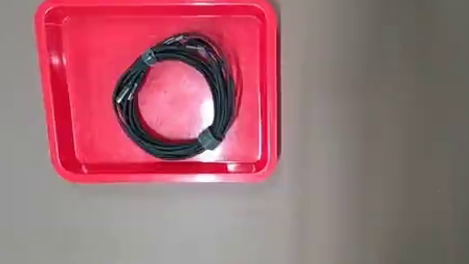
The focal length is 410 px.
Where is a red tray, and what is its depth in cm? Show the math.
Location: (73, 158)
Opposite edges: (42, 89), (279, 86)
Size in pixels = √((279 - 42)² + (89 - 86)²) = 237 px
Actual size ≈ 33.6 cm
Depth = focal length · actual size / size in pixels = 410 · 33.6 / 237 = 58.1 cm
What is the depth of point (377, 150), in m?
0.622
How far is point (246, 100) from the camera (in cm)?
60.6
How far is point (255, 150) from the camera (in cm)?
62.0
